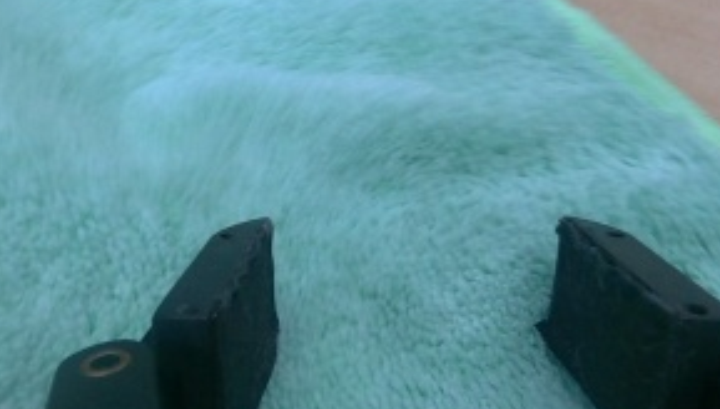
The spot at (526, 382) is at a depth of 8.3 cm.
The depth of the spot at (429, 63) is 12.7 cm.
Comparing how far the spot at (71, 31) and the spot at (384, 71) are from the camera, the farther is the spot at (71, 31).
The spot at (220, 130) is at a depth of 11.9 cm.
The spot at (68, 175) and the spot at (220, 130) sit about 3.3 cm from each other.
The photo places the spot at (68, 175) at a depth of 11.6 cm.
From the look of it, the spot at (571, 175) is 10.1 cm from the camera.
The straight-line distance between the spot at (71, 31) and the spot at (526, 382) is 14.7 cm.
